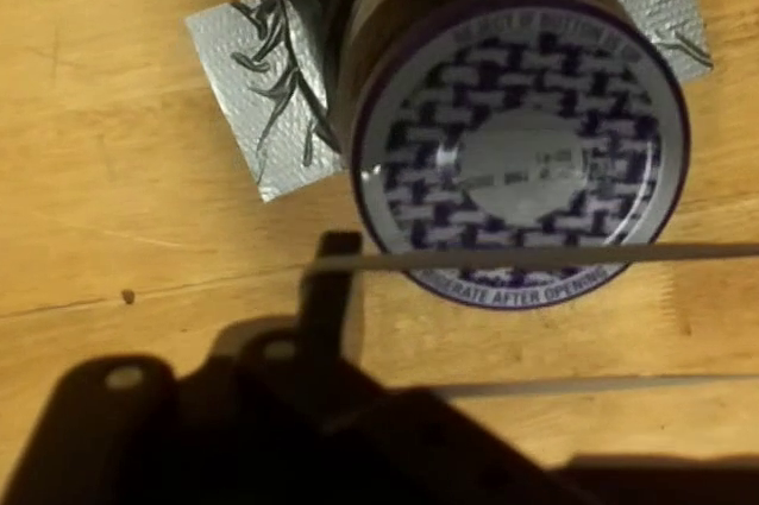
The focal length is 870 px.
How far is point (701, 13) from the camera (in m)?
0.295
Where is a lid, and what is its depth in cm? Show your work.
Location: (520, 121)
Endpoints: (356, 123), (684, 112)
Span in the image = sqrt((684 - 356)^2 + (123 - 112)^2) = 328 px
Real span: about 6.7 cm
Distance = focal length * real span / span in the image = 870 * 6.7 / 328 = 17.8 cm
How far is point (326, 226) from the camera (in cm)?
31.6
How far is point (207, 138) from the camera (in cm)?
30.0
